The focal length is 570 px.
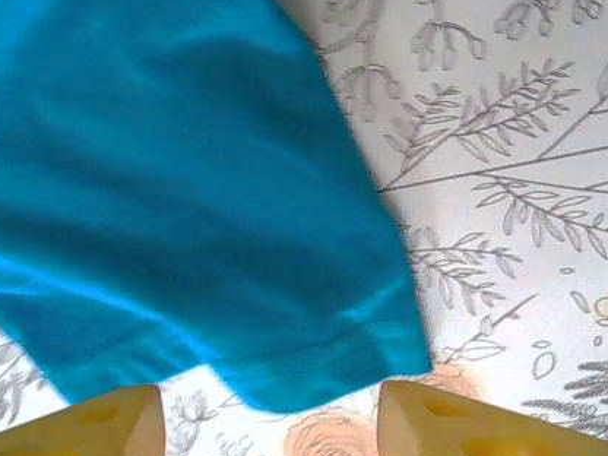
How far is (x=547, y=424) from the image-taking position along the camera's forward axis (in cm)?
7.7

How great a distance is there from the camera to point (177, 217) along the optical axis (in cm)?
17.7

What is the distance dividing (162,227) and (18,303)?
7.9 centimetres

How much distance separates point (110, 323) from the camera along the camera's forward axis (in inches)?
8.06

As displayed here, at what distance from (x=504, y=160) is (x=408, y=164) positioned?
2.5cm

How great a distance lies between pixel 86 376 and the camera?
0.21 m

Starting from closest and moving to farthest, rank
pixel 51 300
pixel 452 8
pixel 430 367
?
pixel 452 8, pixel 430 367, pixel 51 300

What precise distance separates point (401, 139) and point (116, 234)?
3.75 inches

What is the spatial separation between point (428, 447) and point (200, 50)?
129 mm

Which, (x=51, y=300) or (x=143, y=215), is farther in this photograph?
(x=51, y=300)

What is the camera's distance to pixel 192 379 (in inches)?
8.04

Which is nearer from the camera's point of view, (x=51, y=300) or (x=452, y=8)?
(x=452, y=8)

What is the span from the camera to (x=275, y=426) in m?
0.20

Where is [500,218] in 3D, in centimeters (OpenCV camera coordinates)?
(5.3, -0.3, 15.8)

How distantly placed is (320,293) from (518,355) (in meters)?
0.06

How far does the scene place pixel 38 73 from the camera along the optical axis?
18.1 cm

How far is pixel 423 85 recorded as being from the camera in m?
0.15

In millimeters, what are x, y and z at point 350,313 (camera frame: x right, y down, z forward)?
(13, 24, 166)

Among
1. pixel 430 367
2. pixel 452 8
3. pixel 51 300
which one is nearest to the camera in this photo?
pixel 452 8

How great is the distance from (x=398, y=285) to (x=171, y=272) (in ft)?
0.23

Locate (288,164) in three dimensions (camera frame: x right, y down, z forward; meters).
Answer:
(-0.005, -0.018, 0.162)

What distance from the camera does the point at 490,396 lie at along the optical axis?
173 millimetres

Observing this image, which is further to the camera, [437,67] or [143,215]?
[143,215]
